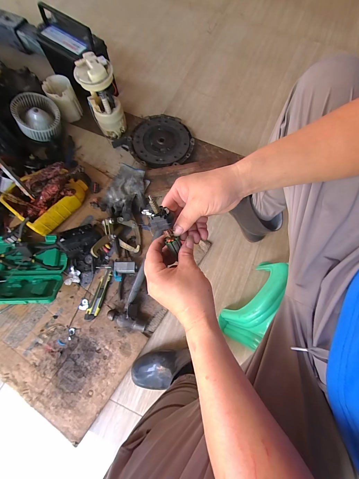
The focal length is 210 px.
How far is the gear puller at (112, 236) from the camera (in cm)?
68.2
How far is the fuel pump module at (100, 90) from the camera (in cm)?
77.0
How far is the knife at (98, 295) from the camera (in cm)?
67.2
